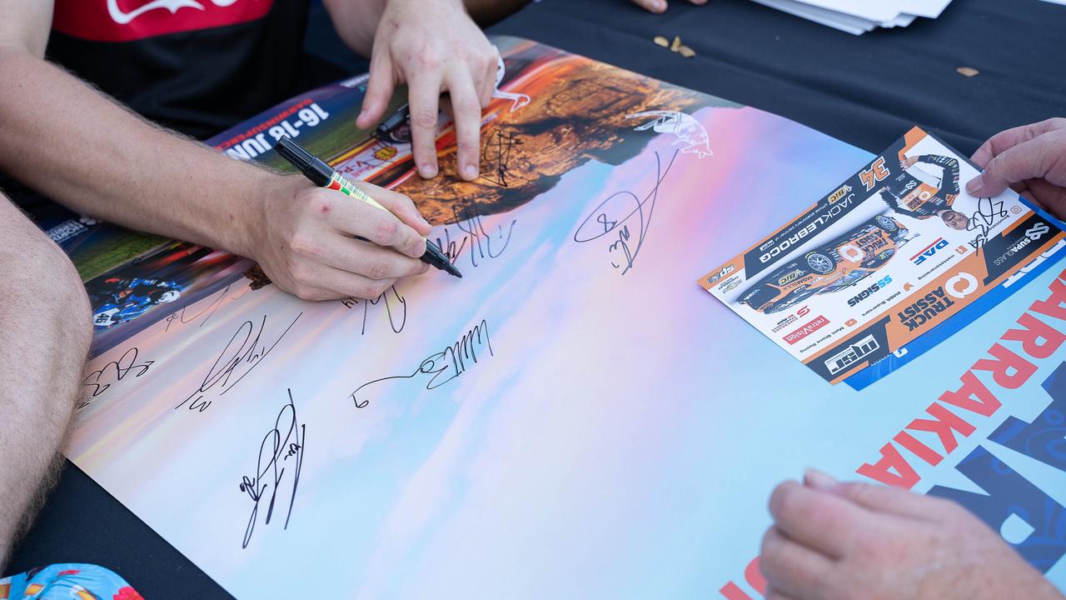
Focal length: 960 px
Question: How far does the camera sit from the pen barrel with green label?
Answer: About 565 millimetres.

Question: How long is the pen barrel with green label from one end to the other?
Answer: Somewhere around 132 millimetres.

